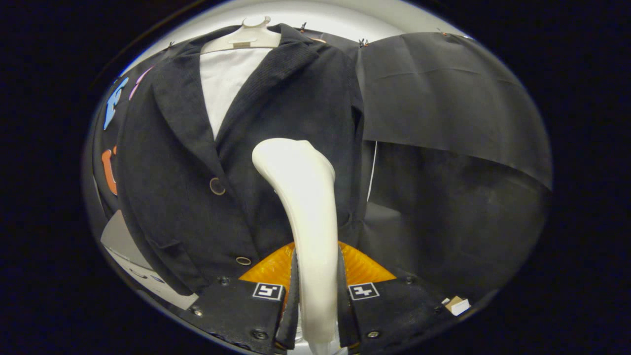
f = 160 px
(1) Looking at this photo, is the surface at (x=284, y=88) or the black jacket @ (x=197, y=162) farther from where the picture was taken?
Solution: the surface at (x=284, y=88)
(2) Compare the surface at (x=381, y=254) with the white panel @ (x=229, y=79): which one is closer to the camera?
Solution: the white panel @ (x=229, y=79)
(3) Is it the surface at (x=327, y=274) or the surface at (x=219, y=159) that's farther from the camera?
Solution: the surface at (x=219, y=159)
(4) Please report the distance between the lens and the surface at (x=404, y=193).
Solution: about 26.0 inches
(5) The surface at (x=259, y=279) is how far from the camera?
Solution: about 2.9 inches
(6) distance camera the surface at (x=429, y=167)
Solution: about 20.6 inches
